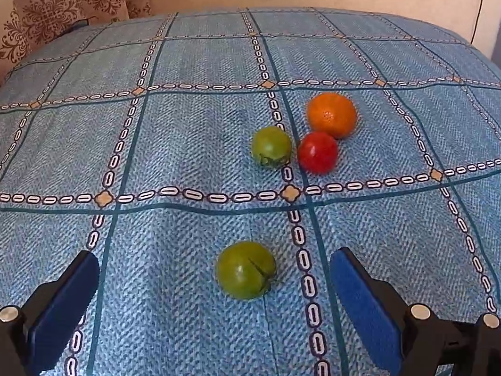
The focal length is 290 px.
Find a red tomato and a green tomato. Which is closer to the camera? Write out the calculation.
Red tomato: at (317, 153), depth: about 18.2 cm
Green tomato: at (245, 276), depth: about 12.7 cm
Compare the depths: 12.7 < 18.2
Answer: green tomato
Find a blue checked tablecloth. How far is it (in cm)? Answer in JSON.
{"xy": [170, 150], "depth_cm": 21.4}
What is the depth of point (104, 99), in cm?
27.5
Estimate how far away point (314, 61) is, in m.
0.297
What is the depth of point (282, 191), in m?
0.187
